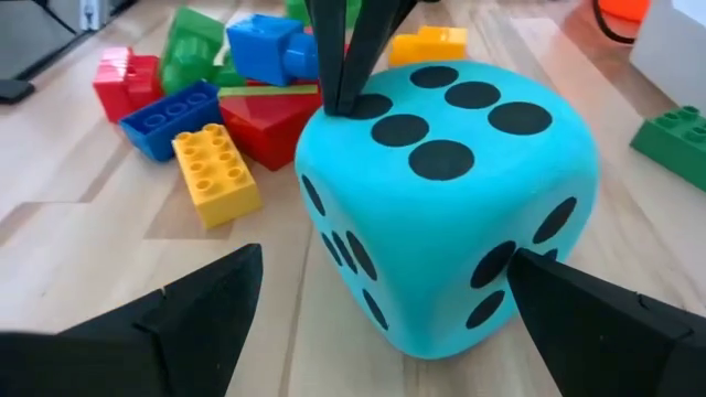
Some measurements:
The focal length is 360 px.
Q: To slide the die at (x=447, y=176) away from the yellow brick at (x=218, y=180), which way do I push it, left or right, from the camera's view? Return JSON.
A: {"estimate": "right"}
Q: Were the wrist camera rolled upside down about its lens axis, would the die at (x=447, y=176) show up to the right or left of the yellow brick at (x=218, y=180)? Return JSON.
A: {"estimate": "left"}
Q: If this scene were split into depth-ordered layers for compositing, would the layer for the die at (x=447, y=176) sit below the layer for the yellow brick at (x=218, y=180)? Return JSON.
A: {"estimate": "no"}
